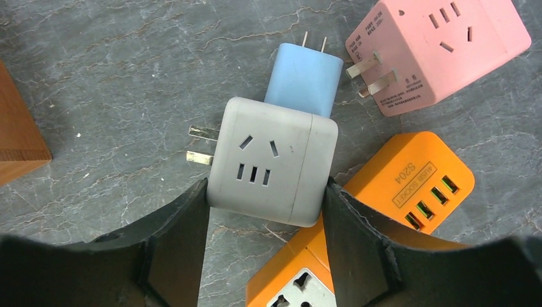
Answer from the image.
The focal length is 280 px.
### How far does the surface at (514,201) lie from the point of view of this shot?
200 mm

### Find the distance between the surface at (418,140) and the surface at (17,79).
260 mm

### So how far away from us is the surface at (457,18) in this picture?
136 mm

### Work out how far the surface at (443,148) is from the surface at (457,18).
71 mm

